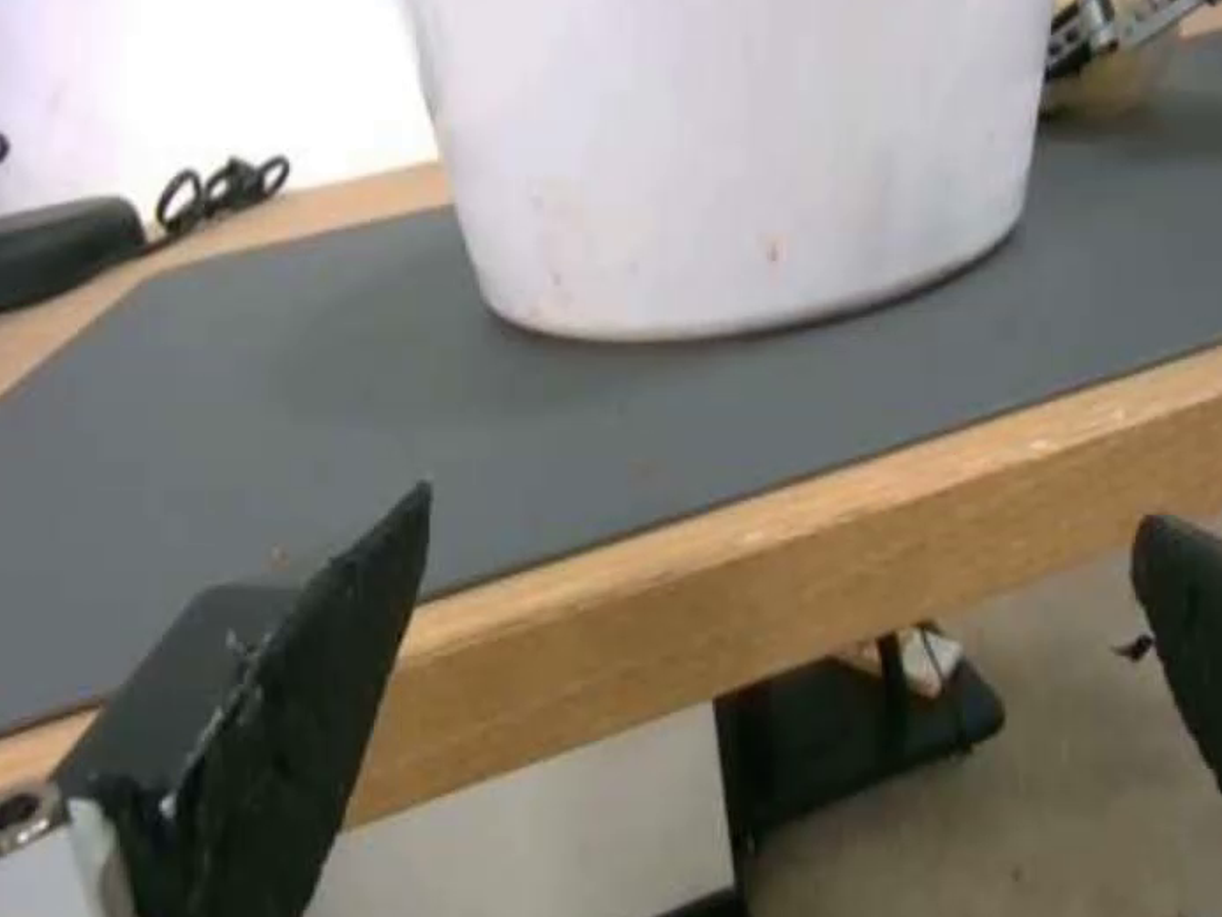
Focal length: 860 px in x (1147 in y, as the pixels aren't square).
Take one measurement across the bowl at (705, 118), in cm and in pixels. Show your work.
True size: about 18.8 cm
Edge pixels: (431, 118), (1037, 118)
Size in the image = 1037 - 431 = 606 px
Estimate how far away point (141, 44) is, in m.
0.665
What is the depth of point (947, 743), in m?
1.253
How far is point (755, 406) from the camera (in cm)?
22.0
